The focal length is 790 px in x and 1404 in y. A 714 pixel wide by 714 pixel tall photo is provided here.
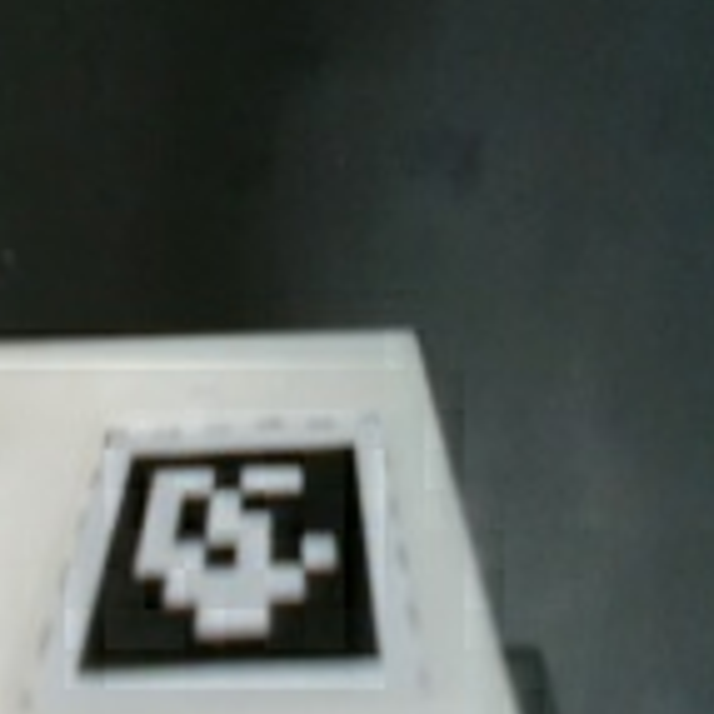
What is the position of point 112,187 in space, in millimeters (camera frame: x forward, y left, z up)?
(128, 40, 16)

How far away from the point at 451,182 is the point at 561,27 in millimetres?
22

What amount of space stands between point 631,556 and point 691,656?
1.8cm

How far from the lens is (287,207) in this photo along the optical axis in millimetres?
131

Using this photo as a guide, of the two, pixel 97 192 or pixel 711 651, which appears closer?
pixel 97 192

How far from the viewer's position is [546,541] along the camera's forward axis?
5.85 inches

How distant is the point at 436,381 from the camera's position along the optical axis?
140mm

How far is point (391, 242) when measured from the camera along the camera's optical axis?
0.134 m

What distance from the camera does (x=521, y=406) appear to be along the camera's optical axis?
142 millimetres

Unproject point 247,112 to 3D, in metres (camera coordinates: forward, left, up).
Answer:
(0.127, 0.018, 0.023)

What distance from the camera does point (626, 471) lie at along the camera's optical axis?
0.147 m

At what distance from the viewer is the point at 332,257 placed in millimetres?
134

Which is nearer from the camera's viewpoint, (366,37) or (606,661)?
(366,37)

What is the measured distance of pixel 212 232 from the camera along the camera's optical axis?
13.1 centimetres

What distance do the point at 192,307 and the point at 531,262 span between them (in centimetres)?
5.8

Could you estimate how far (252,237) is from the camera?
0.432 ft

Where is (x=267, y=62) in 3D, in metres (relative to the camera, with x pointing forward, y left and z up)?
(0.126, 0.015, 0.027)

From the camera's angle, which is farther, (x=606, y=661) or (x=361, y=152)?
(x=606, y=661)

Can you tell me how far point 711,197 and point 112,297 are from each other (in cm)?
10.2

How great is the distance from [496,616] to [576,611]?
1.5cm

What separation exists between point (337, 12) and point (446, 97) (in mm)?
20
